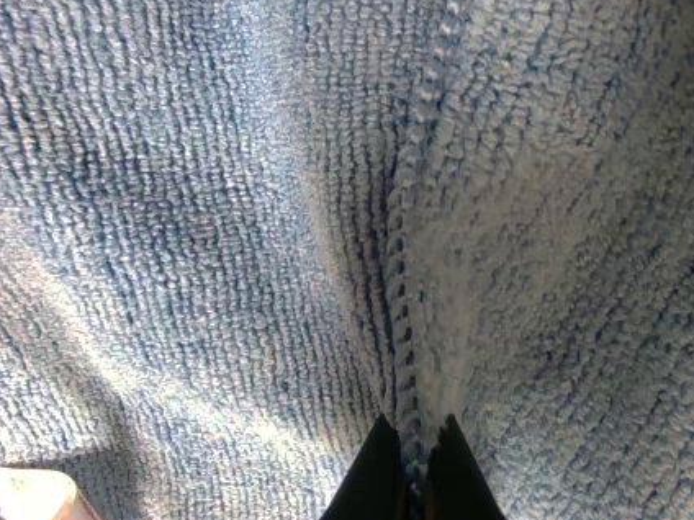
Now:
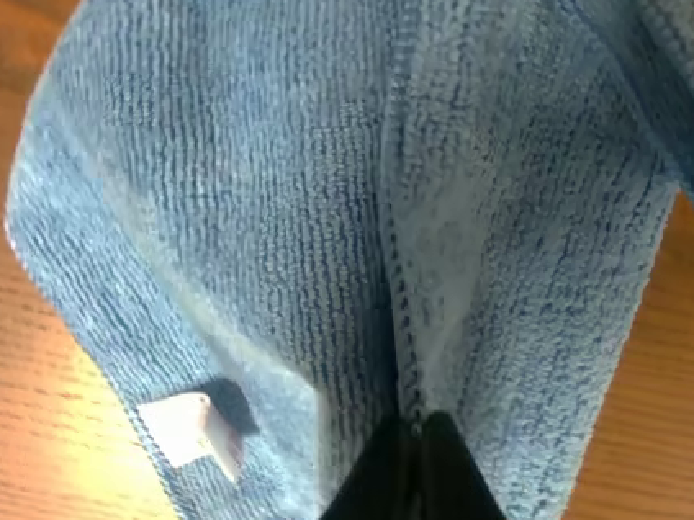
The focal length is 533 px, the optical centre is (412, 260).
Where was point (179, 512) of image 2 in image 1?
out of view
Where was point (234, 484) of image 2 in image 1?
out of view
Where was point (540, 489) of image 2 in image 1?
out of view
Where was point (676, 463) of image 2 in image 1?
out of view
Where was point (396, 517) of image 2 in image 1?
on the gripper
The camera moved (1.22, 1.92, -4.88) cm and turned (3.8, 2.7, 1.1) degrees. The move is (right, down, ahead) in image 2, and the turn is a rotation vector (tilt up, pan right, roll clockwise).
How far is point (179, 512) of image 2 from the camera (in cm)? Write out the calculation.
In image 1: out of view, so can't triangulate
Depth: about 15.1 cm
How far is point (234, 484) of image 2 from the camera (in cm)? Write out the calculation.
In image 1: out of view, so can't triangulate
Depth: about 14.9 cm
